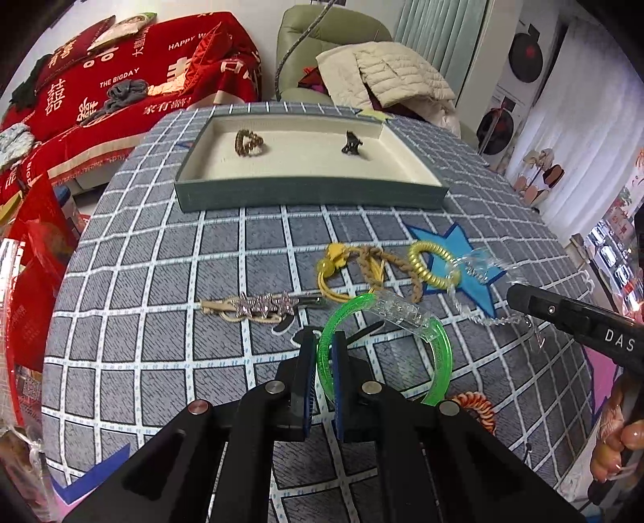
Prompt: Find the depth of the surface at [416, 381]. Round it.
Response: That's 15 cm.

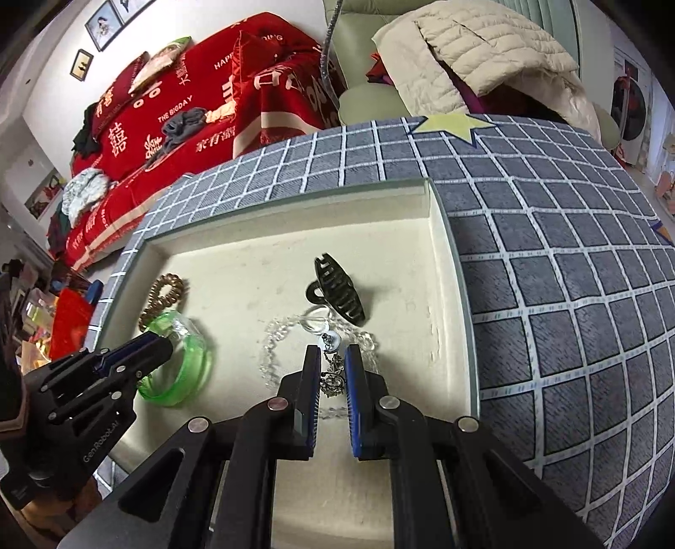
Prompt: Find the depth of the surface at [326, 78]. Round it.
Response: That's 56 cm.

